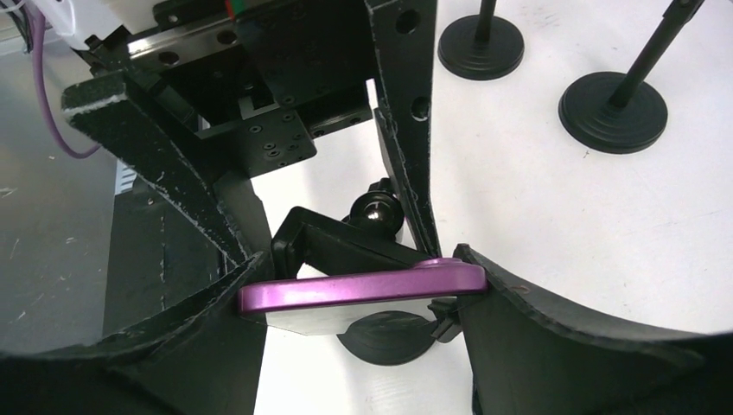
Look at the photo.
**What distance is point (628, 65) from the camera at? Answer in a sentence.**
In this image, the depth of point (628, 65) is roughly 470 millimetres.

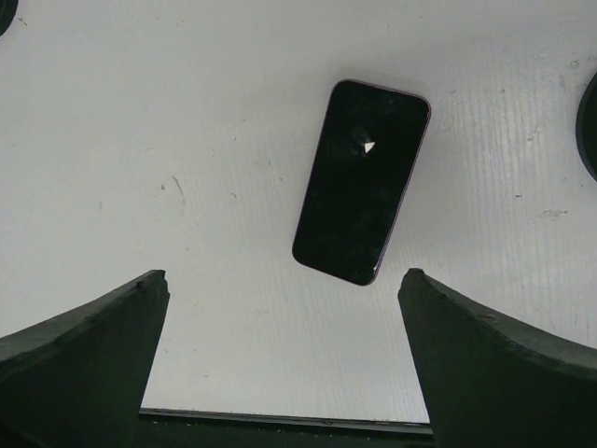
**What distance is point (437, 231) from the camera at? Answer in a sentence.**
In this image, the depth of point (437, 231) is roughly 298 millimetres.

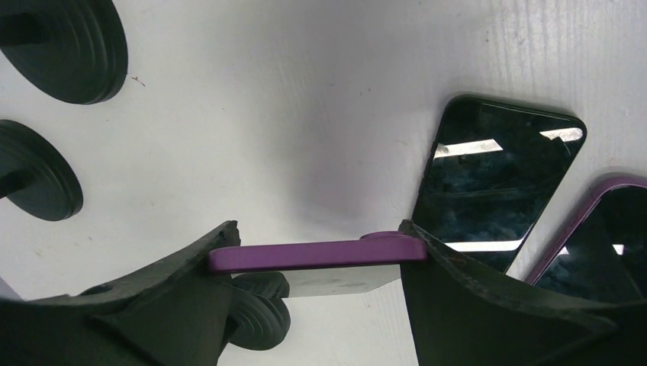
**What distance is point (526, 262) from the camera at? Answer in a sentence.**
In this image, the depth of point (526, 262) is roughly 223 millimetres.

